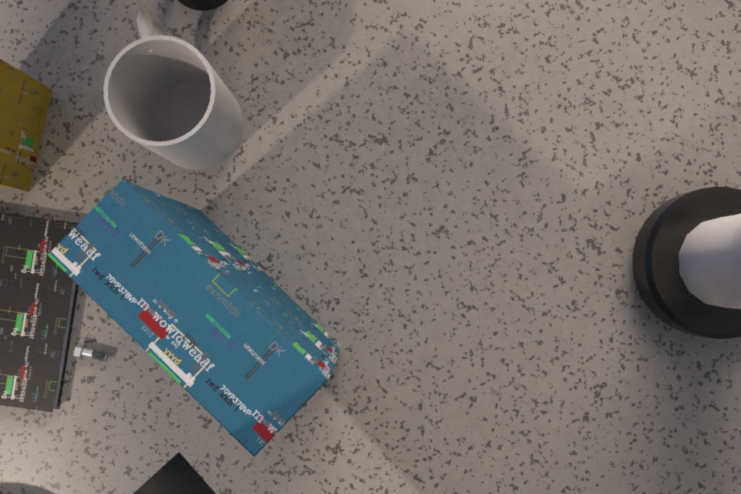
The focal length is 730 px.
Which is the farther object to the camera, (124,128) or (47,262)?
(47,262)

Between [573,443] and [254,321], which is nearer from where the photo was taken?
[254,321]

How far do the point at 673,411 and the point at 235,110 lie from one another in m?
0.435

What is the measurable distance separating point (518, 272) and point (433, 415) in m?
0.139

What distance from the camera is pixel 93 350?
1.981 feet

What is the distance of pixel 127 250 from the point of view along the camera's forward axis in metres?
0.419

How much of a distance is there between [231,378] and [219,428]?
8.38 inches

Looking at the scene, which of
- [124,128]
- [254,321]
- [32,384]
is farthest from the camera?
[32,384]

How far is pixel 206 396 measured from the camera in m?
0.415

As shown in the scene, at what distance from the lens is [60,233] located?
60.1cm

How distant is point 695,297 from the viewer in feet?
1.898

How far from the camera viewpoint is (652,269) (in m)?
0.579

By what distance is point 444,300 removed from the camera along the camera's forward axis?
61.3 centimetres

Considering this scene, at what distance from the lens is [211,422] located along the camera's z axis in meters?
0.609

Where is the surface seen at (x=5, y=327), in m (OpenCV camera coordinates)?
(-0.297, 0.066, 0.598)

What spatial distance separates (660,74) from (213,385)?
452 millimetres

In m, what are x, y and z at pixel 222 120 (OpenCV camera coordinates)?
(-0.109, -0.094, 0.544)
